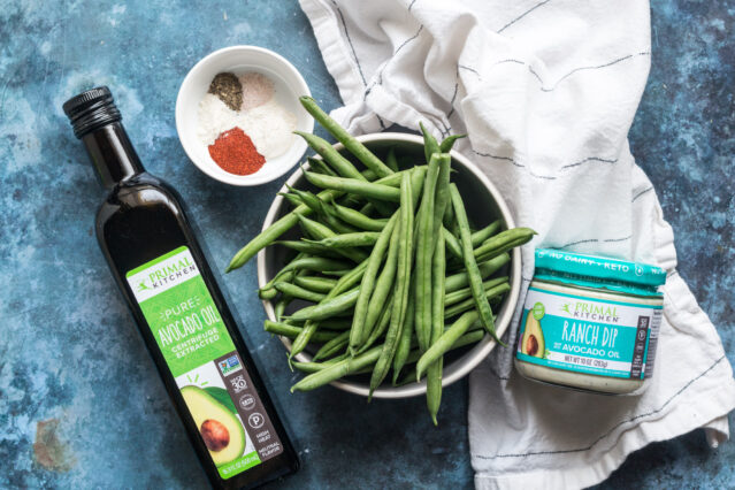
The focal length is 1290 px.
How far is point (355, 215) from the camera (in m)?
0.76
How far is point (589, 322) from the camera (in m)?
0.76
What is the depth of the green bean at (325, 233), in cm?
75.5
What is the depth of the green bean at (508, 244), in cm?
74.9
